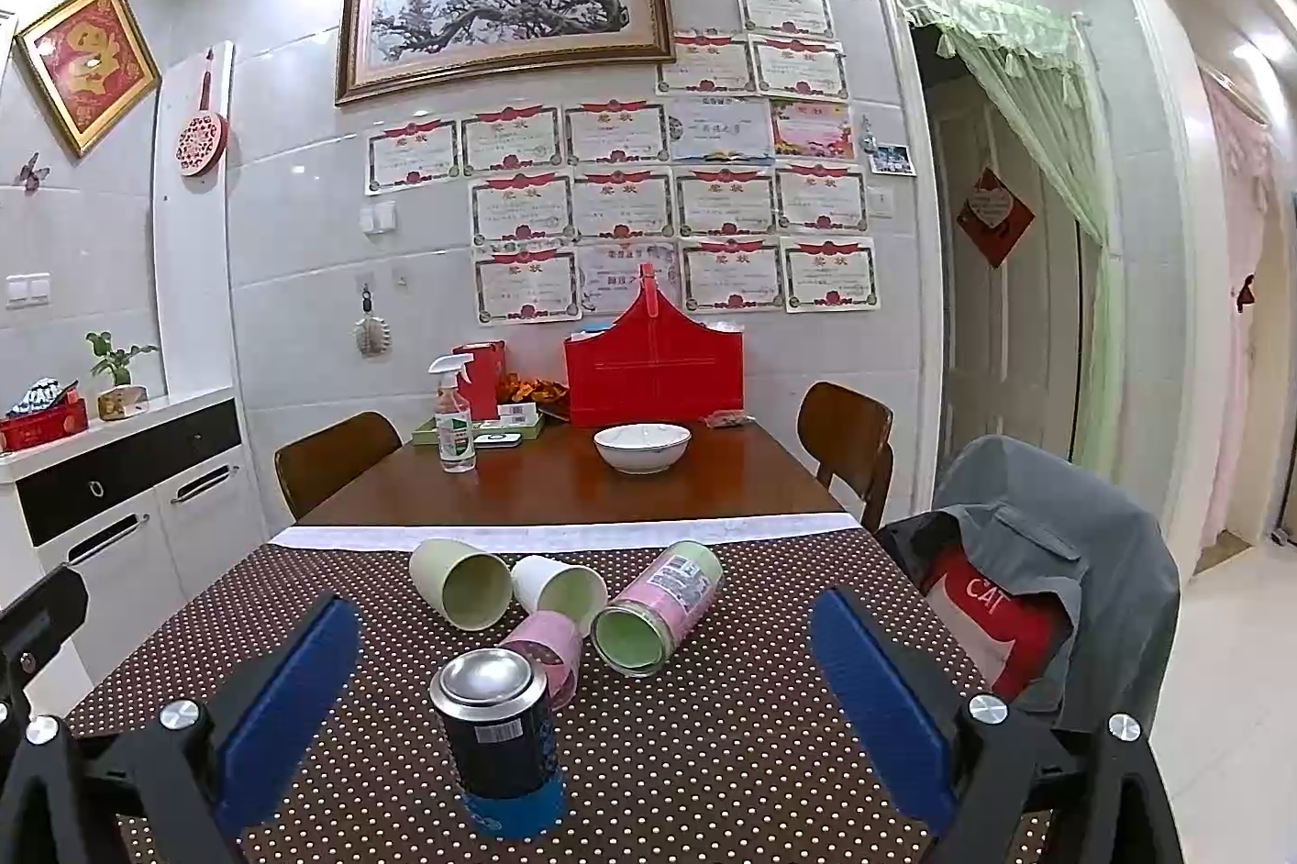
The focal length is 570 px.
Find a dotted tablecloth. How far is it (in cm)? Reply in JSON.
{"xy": [719, 859], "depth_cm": 25.7}
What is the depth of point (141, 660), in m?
0.430
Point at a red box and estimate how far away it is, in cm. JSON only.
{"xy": [655, 373], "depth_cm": 130.8}
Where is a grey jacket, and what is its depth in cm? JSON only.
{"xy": [1049, 575], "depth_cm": 51.1}
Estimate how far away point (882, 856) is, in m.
0.230
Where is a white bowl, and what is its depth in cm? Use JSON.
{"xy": [641, 447], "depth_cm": 94.0}
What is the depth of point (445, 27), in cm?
129.5
